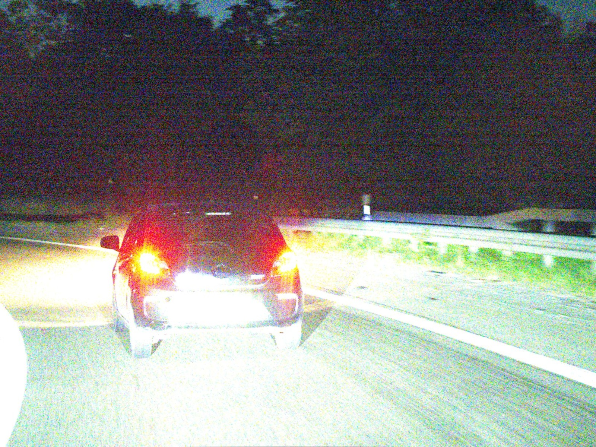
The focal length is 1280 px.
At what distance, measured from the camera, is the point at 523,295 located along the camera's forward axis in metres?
18.8

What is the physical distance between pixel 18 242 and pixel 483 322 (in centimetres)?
2197

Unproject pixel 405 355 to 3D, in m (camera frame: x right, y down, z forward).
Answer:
(1.09, 1.33, 12.89)

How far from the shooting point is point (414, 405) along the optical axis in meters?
10.1

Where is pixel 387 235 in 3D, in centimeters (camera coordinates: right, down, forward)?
(183, 25, 2599)

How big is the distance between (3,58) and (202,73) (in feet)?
71.2

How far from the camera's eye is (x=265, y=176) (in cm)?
7679

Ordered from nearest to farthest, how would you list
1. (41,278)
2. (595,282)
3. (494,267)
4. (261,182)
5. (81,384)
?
(81,384) < (595,282) < (494,267) < (41,278) < (261,182)

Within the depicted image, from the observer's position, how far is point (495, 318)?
16.0 meters

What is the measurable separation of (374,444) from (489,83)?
22697 mm

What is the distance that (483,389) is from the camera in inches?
421

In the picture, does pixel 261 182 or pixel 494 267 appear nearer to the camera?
pixel 494 267

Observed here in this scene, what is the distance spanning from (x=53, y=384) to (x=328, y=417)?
10.4 ft

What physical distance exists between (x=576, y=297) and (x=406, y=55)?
15.3 m

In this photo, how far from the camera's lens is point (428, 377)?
37.2 ft

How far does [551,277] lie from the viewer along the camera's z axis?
19906 millimetres

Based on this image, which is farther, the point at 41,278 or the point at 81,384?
the point at 41,278

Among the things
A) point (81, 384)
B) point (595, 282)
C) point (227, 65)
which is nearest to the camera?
point (81, 384)

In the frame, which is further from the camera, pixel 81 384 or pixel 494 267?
pixel 494 267

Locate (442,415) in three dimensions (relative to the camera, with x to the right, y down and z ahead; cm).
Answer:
(109, 144, 963)

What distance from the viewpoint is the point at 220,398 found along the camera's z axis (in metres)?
10.5

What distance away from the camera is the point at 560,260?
19.1 metres

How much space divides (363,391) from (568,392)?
167cm
